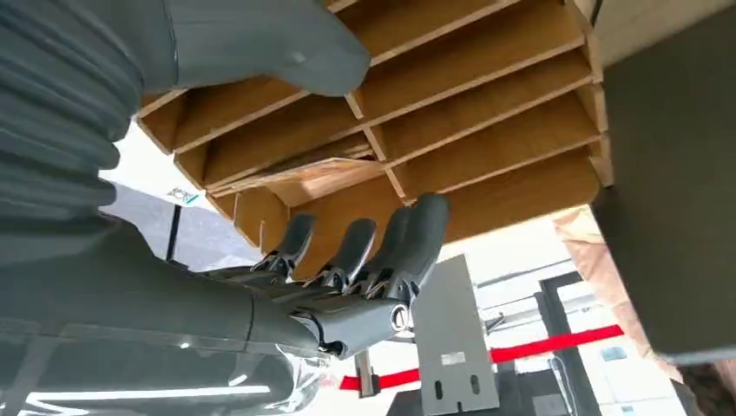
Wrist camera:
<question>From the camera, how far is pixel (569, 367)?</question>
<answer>approx. 113.0in</answer>
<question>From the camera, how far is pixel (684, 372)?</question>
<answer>approx. 25.0in</answer>
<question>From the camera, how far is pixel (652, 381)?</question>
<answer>approx. 116.4in</answer>
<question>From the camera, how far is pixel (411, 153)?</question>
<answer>approx. 7.3in</answer>
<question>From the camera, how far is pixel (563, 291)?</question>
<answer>approx. 127.0in</answer>
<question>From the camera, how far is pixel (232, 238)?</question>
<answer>approx. 79.6in</answer>
